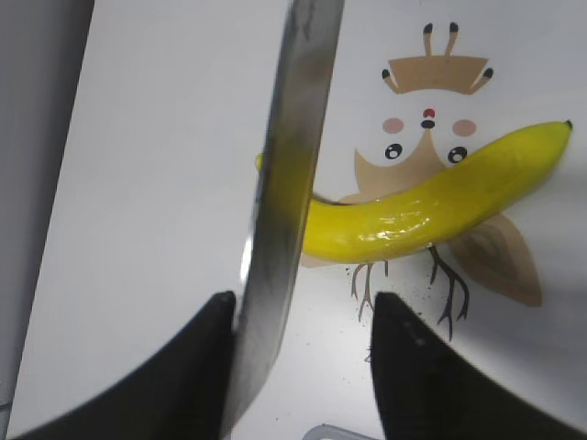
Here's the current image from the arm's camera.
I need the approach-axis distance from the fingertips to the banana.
Roughly 12.8cm
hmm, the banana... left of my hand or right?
Right
